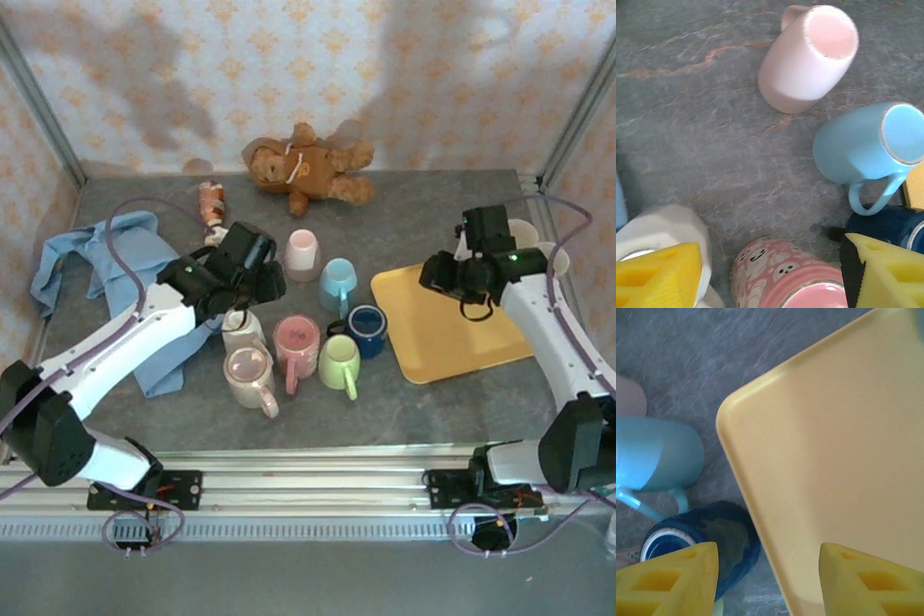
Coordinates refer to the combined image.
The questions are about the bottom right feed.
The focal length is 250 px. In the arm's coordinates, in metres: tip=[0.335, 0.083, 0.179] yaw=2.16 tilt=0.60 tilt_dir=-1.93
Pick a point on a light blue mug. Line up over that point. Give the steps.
Light blue mug: at (638, 459)
Where the gripper would land: (830, 498)
Offset right in the picture ≈ -0.151 m
Offset up in the picture ≈ 0.038 m
Picture right, in the arm's axes = (cos(yaw), sin(yaw)) = (cos(2.16), sin(2.16)) = (-0.556, 0.831)
Picture up, in the arm's axes = (-sin(yaw), cos(yaw)) = (-0.831, -0.556)
Move = offset right × picture right + offset up × picture up = -0.151 × (-0.556, 0.831) + 0.038 × (-0.831, -0.556) = (0.052, -0.147) m
Target = tip + move = (0.335, 0.083) + (0.052, -0.147) = (0.387, -0.064) m
Length of the move = √(0.052² + (-0.147)²) = 0.156 m
Lined up already (within 0.02 m)? 0.156 ≥ 0.02, so no
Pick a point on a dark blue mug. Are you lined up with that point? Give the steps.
Dark blue mug: at (730, 540)
Where the gripper would land: (830, 498)
Offset right in the picture ≈ -0.081 m
Offset up in the picture ≈ -0.035 m
Picture right, in the arm's axes = (cos(yaw), sin(yaw)) = (cos(2.16), sin(2.16)) = (-0.556, 0.831)
Picture up, in the arm's axes = (-sin(yaw), cos(yaw)) = (-0.831, -0.556)
Move = offset right × picture right + offset up × picture up = -0.081 × (-0.556, 0.831) + (-0.035) × (-0.831, -0.556) = (0.074, -0.048) m
Target = tip + move = (0.335, 0.083) + (0.074, -0.048) = (0.409, 0.035) m
Length of the move = √(0.074² + (-0.048)²) = 0.088 m
Lined up (within 0.02 m)? 0.088 ≥ 0.02, so no
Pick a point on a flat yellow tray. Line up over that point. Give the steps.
Flat yellow tray: at (849, 449)
Where the gripper would land: (830, 498)
Offset right in the picture ≈ 0.018 m
Offset up in the picture ≈ 0.047 m
Picture right, in the arm's axes = (cos(yaw), sin(yaw)) = (cos(2.16), sin(2.16)) = (-0.556, 0.831)
Picture up, in the arm's axes = (-sin(yaw), cos(yaw)) = (-0.831, -0.556)
Move = offset right × picture right + offset up × picture up = 0.018 × (-0.556, 0.831) + 0.047 × (-0.831, -0.556) = (-0.049, -0.011) m
Target = tip + move = (0.335, 0.083) + (-0.049, -0.011) = (0.286, 0.072) m
Length of the move = √((-0.049)² + (-0.011)²) = 0.050 m
Lined up already (within 0.02 m)? 0.050 ≥ 0.02, so no
